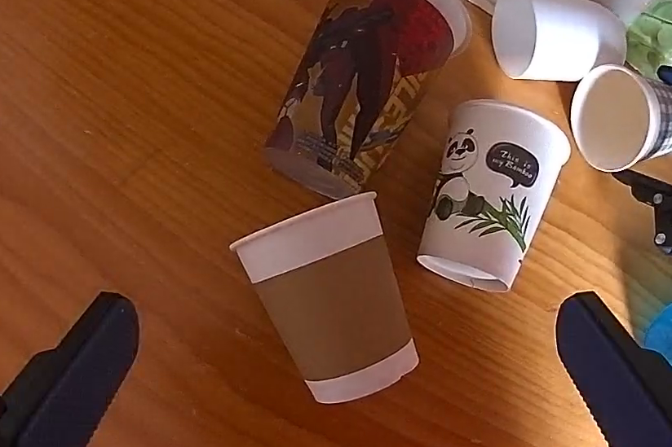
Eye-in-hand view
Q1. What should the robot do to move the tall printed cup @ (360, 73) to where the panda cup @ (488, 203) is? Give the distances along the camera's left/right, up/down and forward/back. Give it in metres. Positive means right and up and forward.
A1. (0.061, -0.062, -0.002)

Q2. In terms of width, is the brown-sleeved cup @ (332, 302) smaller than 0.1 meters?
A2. Yes

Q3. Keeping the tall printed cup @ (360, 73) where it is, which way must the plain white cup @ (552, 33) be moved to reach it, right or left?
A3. left

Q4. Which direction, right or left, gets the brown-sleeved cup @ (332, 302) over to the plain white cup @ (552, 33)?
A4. right

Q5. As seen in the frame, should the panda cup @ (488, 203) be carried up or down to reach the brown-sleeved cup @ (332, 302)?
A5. down

